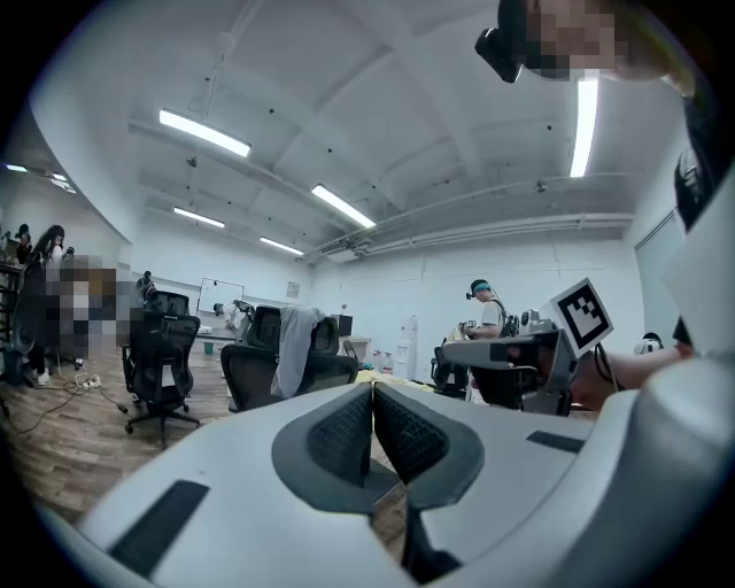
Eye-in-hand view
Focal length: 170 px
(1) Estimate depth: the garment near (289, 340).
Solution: Approximately 45.8 cm
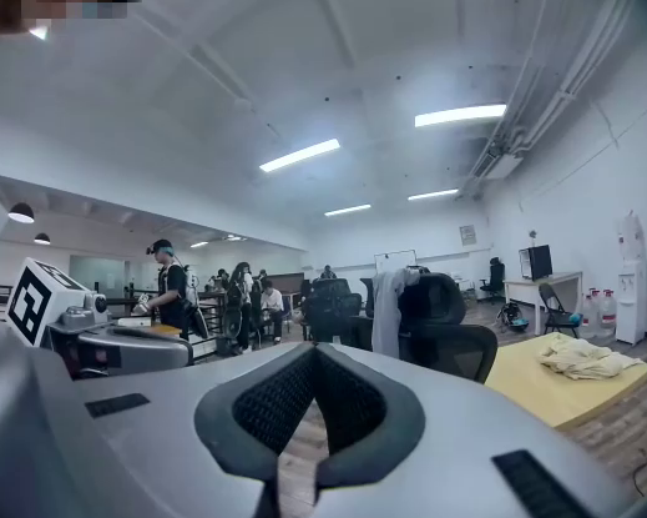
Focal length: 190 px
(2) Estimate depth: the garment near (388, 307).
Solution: Approximately 46.3 cm
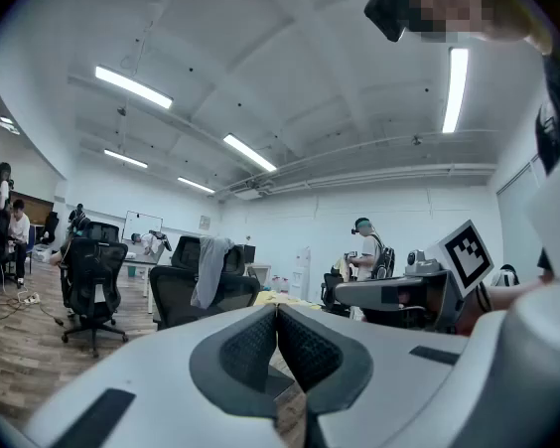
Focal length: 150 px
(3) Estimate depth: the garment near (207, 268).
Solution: Approximately 49.5 cm
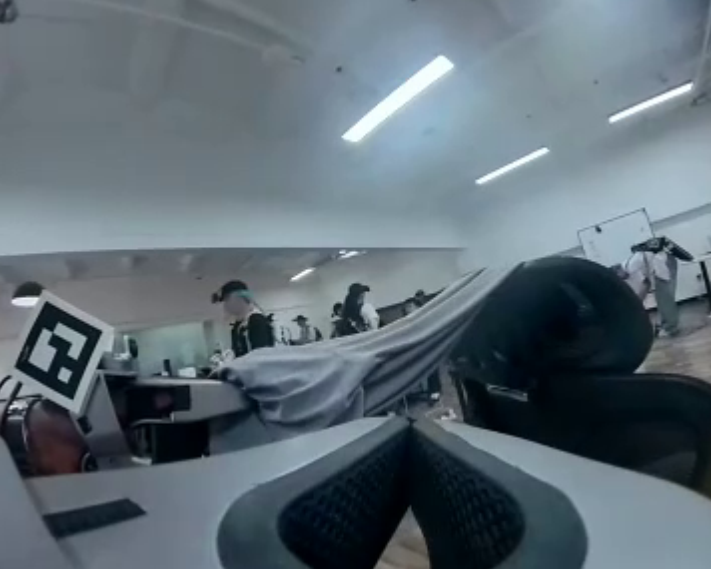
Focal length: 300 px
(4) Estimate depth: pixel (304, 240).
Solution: Approximately 402.3 cm
